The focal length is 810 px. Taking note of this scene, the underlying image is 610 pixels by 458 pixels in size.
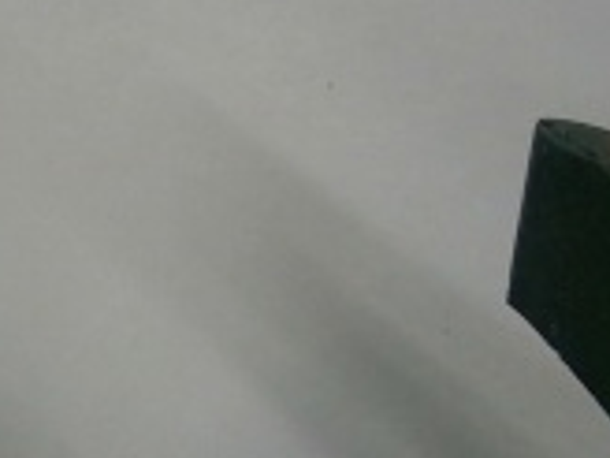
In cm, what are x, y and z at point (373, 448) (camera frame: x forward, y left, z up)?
(14.5, -1.1, -3.8)

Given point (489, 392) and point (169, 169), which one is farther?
point (169, 169)

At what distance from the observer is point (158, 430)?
0.491ft

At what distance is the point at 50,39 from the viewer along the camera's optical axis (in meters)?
0.191

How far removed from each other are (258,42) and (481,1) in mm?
50

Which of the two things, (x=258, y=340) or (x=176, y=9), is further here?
(x=176, y=9)

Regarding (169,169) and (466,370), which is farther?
(169,169)

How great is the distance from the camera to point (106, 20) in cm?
19.2

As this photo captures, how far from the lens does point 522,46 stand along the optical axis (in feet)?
0.581

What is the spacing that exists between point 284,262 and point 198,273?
0.057 ft

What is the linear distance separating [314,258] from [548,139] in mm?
68

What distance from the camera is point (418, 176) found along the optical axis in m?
0.167

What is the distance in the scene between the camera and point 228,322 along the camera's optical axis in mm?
158

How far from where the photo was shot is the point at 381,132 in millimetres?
172

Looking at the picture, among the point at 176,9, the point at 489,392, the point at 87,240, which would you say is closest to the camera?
the point at 489,392

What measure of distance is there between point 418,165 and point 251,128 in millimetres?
36

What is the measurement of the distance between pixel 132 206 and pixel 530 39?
91 millimetres

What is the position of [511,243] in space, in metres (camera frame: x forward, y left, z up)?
(0.159, -0.038, -0.003)

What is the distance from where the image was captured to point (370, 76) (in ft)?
0.583

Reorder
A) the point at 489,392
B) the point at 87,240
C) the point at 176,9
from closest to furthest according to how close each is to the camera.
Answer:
1. the point at 489,392
2. the point at 87,240
3. the point at 176,9

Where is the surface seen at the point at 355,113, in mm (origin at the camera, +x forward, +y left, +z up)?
(174, -10, 25)

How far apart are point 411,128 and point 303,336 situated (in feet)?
0.162

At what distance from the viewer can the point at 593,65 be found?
173mm
